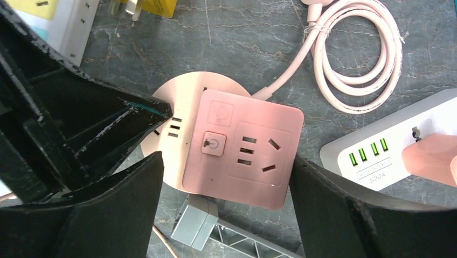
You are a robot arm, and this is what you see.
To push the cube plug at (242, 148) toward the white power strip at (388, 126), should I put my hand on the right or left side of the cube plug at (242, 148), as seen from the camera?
left
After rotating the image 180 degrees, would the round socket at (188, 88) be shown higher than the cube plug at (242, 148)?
no
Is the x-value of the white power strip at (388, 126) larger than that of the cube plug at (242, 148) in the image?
yes
